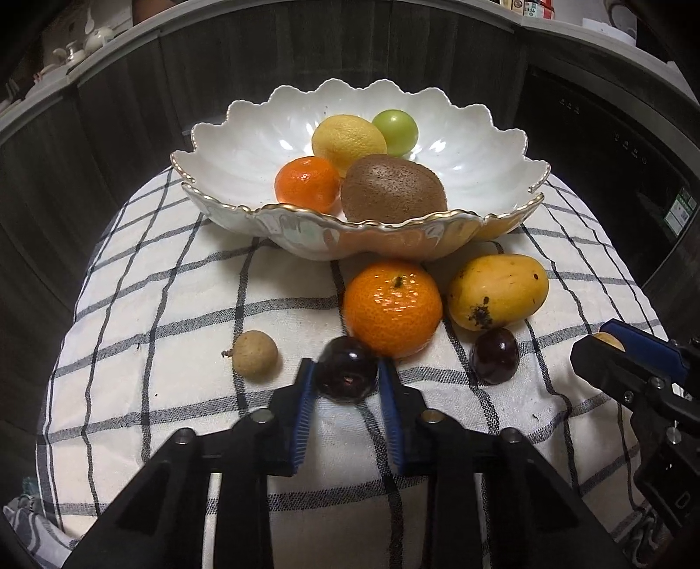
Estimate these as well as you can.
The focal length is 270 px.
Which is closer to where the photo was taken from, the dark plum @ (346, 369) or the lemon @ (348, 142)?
The dark plum
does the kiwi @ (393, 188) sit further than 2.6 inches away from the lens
Yes
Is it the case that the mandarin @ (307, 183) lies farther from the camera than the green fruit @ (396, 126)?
No
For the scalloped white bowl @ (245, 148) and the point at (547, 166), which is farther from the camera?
The scalloped white bowl @ (245, 148)
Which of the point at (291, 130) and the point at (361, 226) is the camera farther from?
The point at (291, 130)
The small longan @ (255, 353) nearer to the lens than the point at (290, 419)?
No
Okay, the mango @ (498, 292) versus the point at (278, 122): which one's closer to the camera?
The mango @ (498, 292)
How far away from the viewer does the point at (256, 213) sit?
4.0 inches
